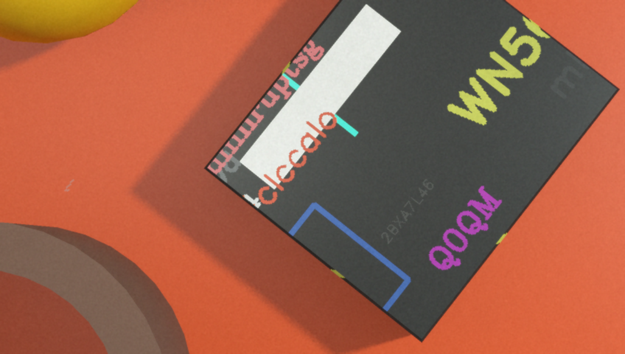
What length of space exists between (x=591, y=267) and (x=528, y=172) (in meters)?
0.04

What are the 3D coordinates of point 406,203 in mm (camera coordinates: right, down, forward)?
(26, 7, 281)

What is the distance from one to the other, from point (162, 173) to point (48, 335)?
0.195 feet

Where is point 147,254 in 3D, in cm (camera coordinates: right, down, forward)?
(-5.0, 2.4, 30.7)

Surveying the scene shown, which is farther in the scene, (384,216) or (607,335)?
(607,335)

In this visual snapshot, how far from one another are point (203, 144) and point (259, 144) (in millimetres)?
33

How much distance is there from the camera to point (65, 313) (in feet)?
1.00

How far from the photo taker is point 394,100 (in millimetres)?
283

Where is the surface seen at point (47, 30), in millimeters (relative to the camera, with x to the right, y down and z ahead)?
(-71, -39, 271)

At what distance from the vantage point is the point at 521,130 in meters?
0.28

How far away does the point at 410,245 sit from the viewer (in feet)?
0.92

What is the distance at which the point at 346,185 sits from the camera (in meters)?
0.28

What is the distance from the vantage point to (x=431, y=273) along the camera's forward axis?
280 mm

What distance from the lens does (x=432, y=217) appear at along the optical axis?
28.1 cm

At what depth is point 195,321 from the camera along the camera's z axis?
0.31m

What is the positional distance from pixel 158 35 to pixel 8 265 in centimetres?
9.0

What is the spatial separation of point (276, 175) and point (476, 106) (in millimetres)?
59

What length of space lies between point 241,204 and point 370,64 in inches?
2.37

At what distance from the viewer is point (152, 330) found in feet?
0.85

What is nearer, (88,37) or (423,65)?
(423,65)
